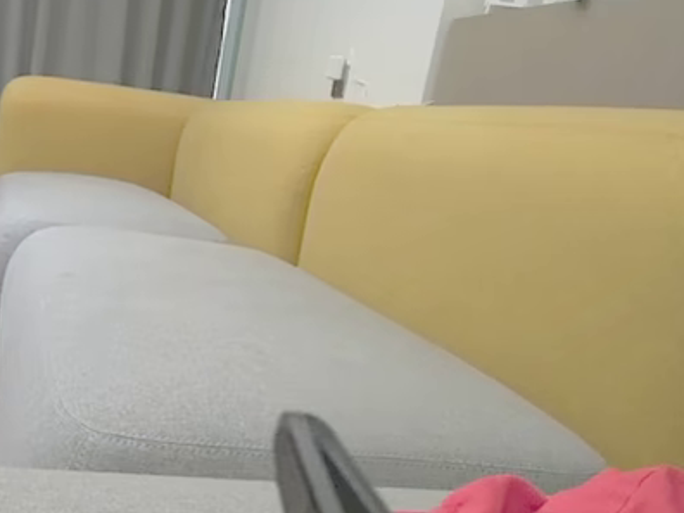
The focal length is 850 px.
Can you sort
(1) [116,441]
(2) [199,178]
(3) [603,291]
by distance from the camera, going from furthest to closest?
(2) [199,178] > (3) [603,291] > (1) [116,441]

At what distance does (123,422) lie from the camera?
69.2 centimetres

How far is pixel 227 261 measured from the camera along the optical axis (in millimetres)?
1472

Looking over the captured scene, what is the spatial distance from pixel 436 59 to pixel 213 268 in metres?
0.969

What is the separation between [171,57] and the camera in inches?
146.25

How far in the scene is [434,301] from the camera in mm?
1321

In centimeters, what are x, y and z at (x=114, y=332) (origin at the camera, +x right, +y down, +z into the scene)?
(-23.8, 7.8, 88.4)

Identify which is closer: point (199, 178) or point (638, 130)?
point (638, 130)

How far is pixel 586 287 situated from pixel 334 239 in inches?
27.92

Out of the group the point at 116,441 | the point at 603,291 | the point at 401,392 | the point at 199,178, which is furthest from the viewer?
the point at 199,178

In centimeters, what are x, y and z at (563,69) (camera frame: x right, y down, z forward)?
(37.3, -32.1, 170.1)

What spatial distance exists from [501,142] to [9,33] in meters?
2.749

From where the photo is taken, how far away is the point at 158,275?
3.936ft

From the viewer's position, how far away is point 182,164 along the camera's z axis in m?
2.813

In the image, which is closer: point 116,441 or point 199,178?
point 116,441

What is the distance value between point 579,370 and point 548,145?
31.7cm

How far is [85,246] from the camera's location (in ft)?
4.482

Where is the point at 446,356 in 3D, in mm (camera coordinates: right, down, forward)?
(125, 127, 1119)

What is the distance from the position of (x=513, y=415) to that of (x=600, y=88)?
0.831m

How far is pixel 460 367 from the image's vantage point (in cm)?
110.1

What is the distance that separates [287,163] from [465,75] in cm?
41.1

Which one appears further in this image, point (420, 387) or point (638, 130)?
point (638, 130)

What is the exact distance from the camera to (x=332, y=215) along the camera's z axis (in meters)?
1.733
